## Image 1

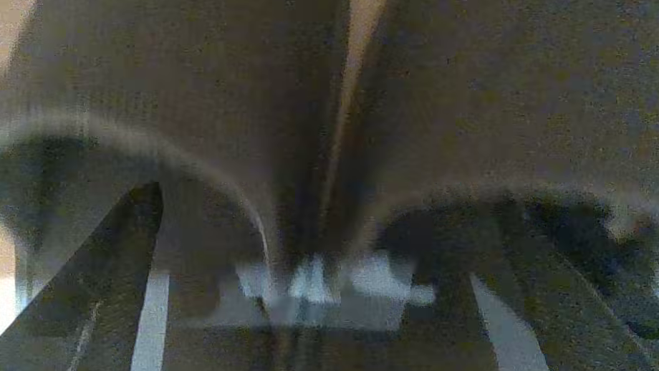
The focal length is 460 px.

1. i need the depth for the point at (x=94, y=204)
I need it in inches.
5.0 inches.
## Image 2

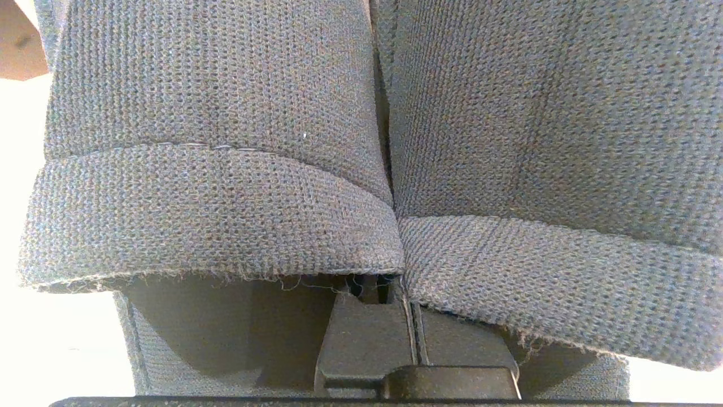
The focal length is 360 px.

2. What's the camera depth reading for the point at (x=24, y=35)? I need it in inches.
34.9 inches.
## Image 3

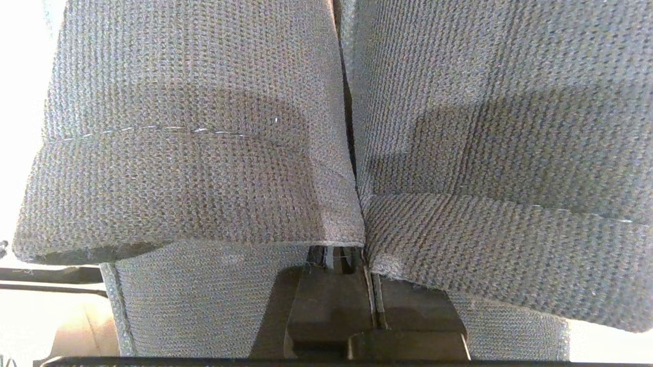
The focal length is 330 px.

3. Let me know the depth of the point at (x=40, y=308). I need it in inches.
12.7 inches.
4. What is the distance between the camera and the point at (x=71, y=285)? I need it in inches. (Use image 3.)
12.6 inches.
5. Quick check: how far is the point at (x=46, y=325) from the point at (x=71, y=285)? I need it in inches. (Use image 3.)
2.0 inches.
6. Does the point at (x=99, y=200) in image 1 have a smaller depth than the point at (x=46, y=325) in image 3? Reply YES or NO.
YES.
